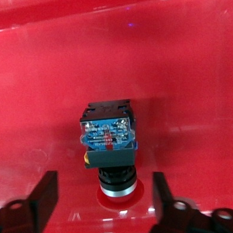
| gripper line-up move for the red-capped button at (x=108, y=143) (mm; positive means right and up) | 3, 30 |
| the red-capped button at (x=108, y=143) range from camera (mm) | 156 |
